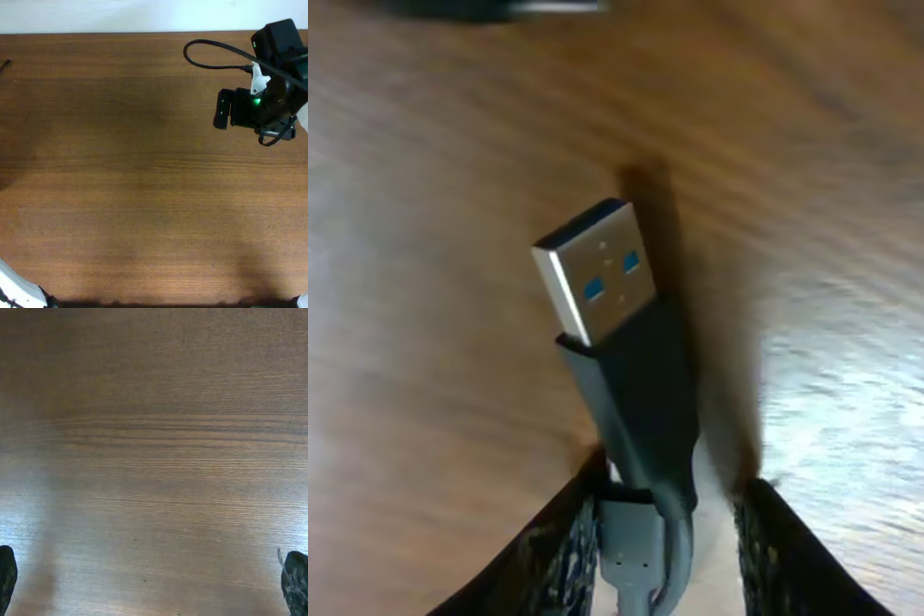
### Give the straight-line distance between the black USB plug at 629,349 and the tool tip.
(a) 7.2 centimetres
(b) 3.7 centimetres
(b)

